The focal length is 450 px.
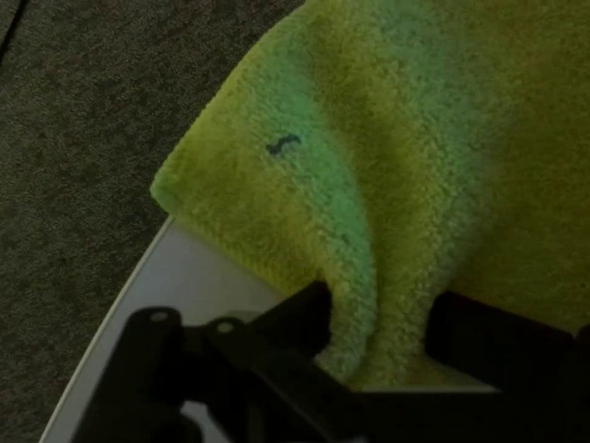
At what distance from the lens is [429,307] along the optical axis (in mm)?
146

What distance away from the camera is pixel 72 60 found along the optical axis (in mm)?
976

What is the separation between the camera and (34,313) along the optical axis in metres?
1.006

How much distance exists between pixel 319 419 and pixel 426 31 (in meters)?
0.128

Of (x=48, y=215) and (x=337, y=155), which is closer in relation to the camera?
(x=337, y=155)

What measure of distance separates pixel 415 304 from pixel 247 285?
5.9cm

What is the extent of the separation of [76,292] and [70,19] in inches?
23.39

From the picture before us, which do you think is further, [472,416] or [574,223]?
[574,223]

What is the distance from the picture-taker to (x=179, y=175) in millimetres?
166

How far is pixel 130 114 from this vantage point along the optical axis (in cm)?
96.6

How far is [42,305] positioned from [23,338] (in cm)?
9.0

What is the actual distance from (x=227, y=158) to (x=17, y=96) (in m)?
1.056

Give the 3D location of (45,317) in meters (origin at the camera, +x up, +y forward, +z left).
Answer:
(-0.216, 1.003, 0.558)

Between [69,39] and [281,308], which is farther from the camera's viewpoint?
[69,39]

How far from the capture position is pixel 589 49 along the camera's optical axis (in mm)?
145

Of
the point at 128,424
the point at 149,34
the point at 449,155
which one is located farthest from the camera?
the point at 149,34

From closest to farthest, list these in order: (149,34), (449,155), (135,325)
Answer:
(135,325)
(449,155)
(149,34)

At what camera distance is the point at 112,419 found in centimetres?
8.4

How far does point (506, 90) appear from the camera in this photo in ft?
0.495

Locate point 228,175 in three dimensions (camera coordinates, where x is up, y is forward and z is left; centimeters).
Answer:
(1.6, 16.1, 2.4)

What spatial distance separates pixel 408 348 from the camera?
0.149m

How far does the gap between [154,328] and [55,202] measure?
1.013 metres

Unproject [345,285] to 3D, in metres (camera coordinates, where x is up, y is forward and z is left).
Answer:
(-0.021, 0.146, -0.016)
